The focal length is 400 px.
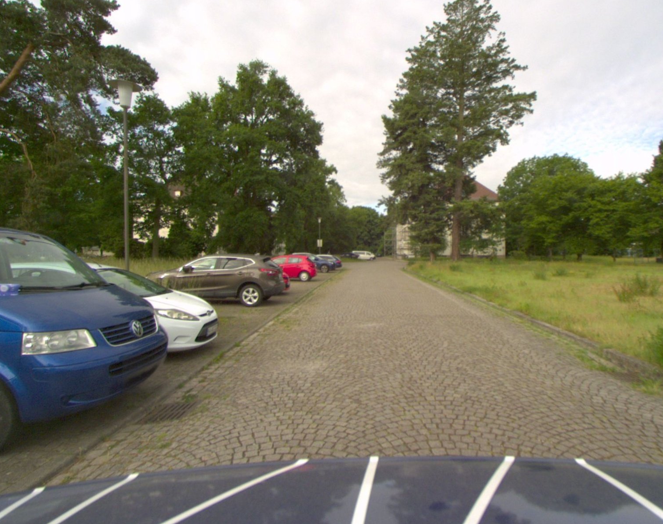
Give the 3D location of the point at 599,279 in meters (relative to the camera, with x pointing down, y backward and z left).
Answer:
(0.98, -20.94, -15.21)

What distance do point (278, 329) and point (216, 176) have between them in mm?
47552

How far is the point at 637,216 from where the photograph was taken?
112ft

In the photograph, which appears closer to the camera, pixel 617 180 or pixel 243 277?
pixel 243 277

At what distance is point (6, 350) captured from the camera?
3401 millimetres

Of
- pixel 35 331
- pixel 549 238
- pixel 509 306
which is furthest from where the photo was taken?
pixel 549 238

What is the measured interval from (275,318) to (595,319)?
7890 mm

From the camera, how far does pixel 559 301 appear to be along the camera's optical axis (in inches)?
466

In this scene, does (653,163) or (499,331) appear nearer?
(499,331)

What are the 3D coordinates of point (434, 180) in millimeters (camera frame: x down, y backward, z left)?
(-8709, -41923, -11434)

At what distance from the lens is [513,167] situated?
216ft

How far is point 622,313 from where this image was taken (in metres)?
9.50

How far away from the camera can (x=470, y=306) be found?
12396 millimetres

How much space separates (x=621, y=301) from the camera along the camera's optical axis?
1079 cm

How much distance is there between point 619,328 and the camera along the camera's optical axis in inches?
303

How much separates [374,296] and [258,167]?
3817cm

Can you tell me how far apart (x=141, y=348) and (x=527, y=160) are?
7208cm

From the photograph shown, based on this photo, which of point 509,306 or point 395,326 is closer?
point 395,326

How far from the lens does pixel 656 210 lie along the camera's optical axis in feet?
103

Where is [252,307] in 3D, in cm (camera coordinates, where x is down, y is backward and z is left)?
(136, -1228, 220)

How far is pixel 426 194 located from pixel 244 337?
37.3 metres

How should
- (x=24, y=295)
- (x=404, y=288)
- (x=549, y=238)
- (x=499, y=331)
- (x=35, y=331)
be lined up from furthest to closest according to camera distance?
(x=549, y=238), (x=404, y=288), (x=499, y=331), (x=24, y=295), (x=35, y=331)

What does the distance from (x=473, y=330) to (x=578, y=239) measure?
4467cm
